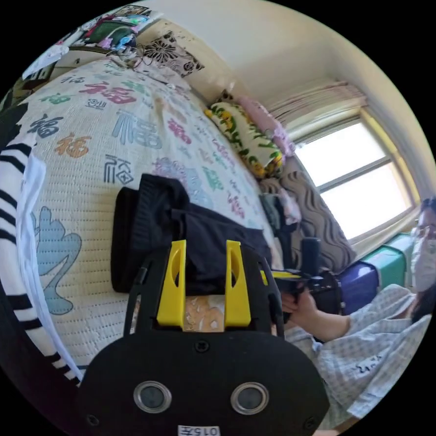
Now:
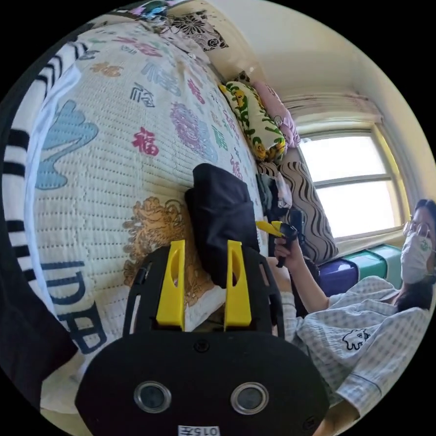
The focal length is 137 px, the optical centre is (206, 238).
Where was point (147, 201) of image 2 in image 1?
hidden
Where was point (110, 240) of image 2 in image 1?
hidden
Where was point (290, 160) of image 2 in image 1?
[290, 170]
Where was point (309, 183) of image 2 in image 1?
[314, 190]
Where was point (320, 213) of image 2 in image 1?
[331, 219]
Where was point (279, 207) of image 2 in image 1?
[288, 224]
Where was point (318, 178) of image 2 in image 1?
[320, 182]
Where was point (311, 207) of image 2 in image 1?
[320, 215]
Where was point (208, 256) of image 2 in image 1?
moved
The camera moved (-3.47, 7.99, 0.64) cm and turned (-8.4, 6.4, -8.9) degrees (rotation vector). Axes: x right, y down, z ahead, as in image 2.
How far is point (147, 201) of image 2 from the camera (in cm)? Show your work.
In image 1: hidden, so can't triangulate
Depth ≈ 14.8 cm
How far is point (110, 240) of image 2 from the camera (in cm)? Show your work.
In image 1: hidden, so can't triangulate
Depth ≈ 10.6 cm
